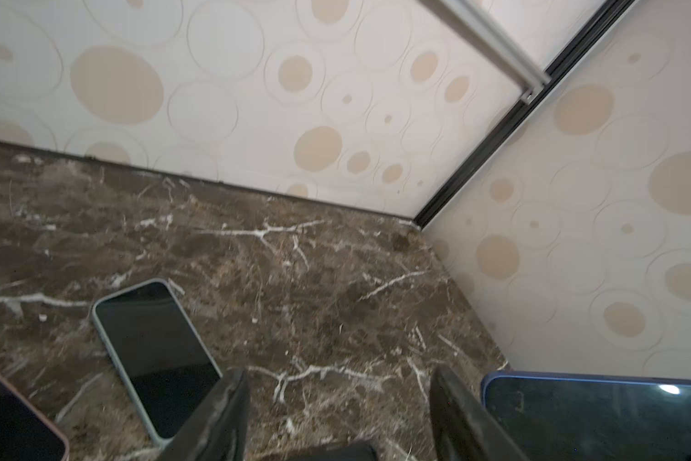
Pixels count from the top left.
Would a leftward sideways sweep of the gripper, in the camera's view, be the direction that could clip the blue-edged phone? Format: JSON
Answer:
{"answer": "no"}
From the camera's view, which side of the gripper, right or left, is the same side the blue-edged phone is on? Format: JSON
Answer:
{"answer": "right"}
